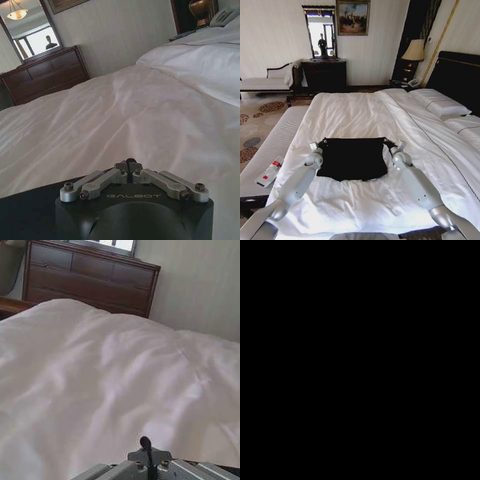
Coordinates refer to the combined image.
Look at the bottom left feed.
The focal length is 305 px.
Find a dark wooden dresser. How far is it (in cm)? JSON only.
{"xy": [91, 275], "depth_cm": 262.4}
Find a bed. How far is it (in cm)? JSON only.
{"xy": [114, 384], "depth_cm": 54.1}
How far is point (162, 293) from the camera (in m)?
3.164
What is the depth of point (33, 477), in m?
0.289
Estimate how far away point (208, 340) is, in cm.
116.4
